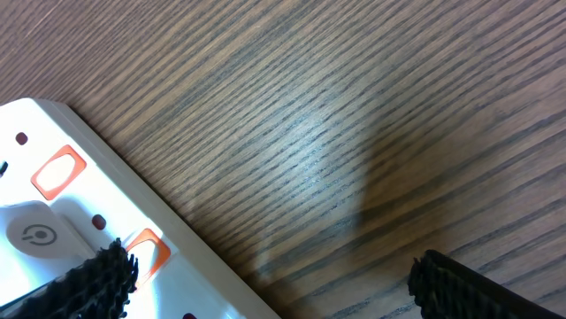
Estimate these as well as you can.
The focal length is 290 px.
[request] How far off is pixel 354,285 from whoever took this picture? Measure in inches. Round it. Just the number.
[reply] 5
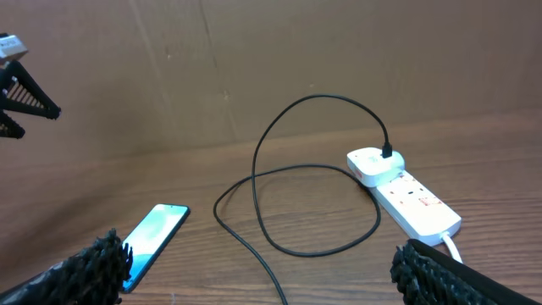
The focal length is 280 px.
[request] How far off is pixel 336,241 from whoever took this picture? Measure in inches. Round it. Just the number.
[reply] 15
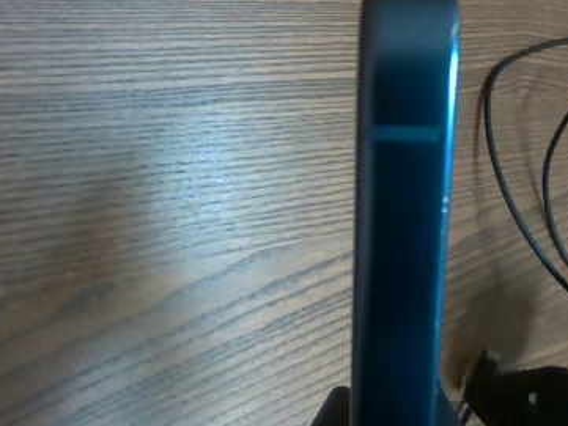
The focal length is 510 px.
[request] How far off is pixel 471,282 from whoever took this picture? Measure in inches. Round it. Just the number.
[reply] 14
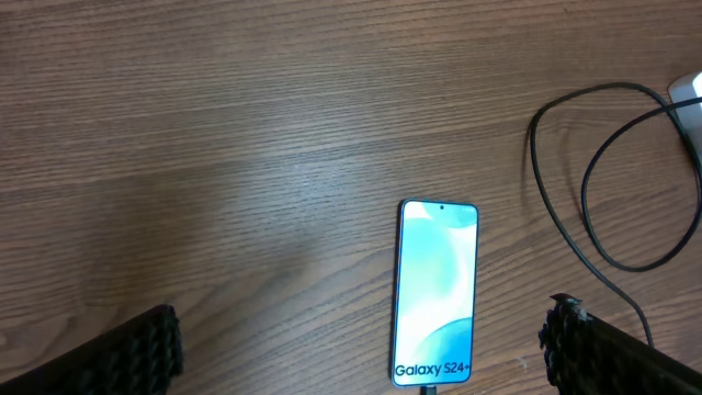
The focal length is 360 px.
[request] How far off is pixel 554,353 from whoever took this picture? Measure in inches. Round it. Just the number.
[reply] 4
